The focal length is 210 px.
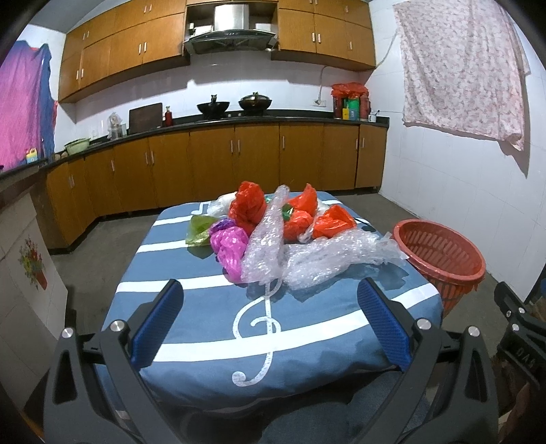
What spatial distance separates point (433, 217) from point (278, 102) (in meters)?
1.914

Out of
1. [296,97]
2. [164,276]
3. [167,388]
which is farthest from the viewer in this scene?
[296,97]

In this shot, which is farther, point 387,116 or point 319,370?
point 387,116

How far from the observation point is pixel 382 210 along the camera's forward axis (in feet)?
5.695

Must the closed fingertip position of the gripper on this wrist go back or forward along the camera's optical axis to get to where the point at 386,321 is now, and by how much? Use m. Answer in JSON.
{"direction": "back", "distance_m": 0.054}

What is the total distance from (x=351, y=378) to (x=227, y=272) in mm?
245

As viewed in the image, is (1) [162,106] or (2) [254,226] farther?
(1) [162,106]

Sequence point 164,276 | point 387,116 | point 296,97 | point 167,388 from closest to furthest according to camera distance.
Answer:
point 167,388 → point 164,276 → point 387,116 → point 296,97

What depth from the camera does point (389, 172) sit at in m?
1.900

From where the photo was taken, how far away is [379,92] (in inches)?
68.38

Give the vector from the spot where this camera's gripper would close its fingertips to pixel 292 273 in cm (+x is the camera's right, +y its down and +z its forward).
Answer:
(3.1, 3.9, 17.5)

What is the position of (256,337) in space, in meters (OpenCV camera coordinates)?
(-0.020, 0.141, 0.232)

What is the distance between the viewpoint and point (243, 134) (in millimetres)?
1612

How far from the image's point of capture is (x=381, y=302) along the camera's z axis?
0.280 feet

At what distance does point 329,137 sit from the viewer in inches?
68.74

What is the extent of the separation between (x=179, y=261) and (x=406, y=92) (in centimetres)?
212.3

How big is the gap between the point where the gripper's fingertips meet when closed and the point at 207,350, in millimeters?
162

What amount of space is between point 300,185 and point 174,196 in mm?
1155

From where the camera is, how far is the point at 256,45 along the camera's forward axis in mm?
1559

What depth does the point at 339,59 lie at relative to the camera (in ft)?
5.298

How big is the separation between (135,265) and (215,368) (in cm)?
27.9

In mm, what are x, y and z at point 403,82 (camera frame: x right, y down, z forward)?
(1221, -1309, 1326)

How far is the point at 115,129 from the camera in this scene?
5.186 ft

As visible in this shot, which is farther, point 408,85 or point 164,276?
point 408,85

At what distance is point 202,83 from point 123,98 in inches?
38.17

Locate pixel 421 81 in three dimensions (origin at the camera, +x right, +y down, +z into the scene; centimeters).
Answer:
(127.2, -120.8, 112.8)

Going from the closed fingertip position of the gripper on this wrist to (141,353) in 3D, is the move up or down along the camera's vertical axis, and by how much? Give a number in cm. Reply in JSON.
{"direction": "down", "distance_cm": 1.7}
